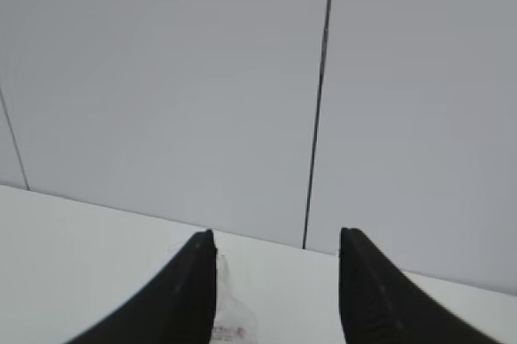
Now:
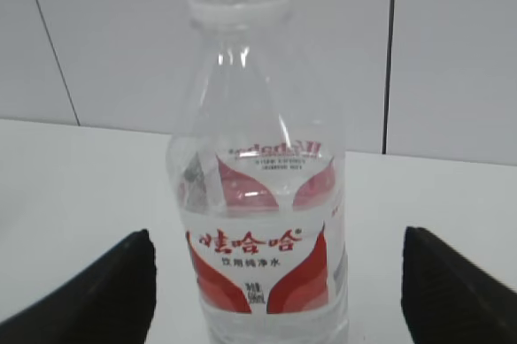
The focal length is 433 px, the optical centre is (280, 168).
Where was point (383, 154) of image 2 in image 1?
[303, 249]
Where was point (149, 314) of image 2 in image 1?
on the gripper
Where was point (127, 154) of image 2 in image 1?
[75, 228]
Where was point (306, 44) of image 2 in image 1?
[246, 160]
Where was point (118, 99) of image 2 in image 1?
[70, 173]
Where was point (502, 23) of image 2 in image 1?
[395, 172]
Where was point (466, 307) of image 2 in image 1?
on the gripper
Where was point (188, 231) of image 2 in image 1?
out of view
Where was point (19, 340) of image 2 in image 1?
on the gripper
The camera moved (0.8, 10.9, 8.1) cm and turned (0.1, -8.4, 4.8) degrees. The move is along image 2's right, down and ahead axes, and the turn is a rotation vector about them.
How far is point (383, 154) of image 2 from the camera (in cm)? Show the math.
Match in image 1: (303, 249)
Lens distortion: small
Corrected for the turn = (303, 249) rotated by (-0.1, 8.4, -4.8) degrees = (375, 246)
Parallax in y = 246 - 154 = 92 px
Pixels from centre = 246 - 168 = 78 px
Depth = (focal length * move down - pixels from centre * move ahead) / parallax = (433 * 10.9 - 78 * 8.1) / 92 = (4719.7 - 631.8) / 92 = 4087.9 / 92 = 44.4 cm
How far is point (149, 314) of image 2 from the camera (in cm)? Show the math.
Match in image 1: it moves with the camera, so can't triangulate
Depth ≈ 11.5 cm
